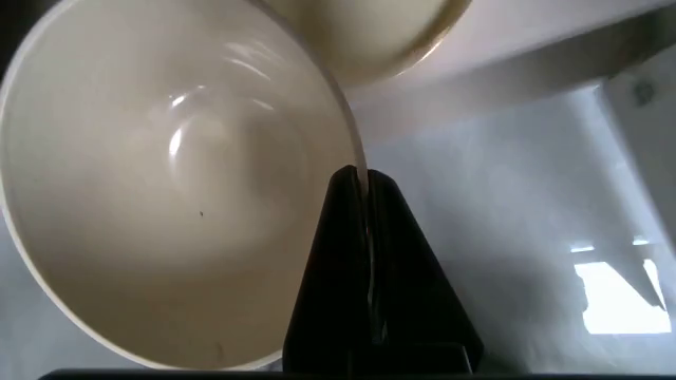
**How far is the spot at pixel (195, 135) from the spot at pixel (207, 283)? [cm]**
7.7

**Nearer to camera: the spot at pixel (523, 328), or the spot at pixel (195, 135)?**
spot at pixel (195, 135)

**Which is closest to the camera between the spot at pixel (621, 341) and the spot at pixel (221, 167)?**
spot at pixel (221, 167)

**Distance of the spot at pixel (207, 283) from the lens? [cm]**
17.3

